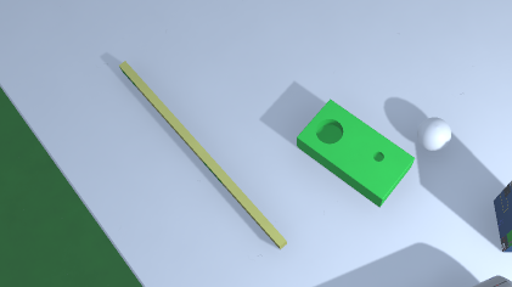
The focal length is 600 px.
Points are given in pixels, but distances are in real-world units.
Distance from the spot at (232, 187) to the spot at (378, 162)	5.6 inches
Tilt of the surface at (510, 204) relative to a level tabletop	90°
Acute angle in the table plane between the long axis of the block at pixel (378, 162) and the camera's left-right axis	40°
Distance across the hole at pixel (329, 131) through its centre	1.1 inches
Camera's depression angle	66°
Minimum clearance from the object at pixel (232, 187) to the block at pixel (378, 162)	2.9 inches
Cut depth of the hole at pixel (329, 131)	0.5 inches
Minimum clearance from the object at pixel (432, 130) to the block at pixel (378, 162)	0.8 inches
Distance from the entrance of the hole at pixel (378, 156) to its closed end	0.2 inches
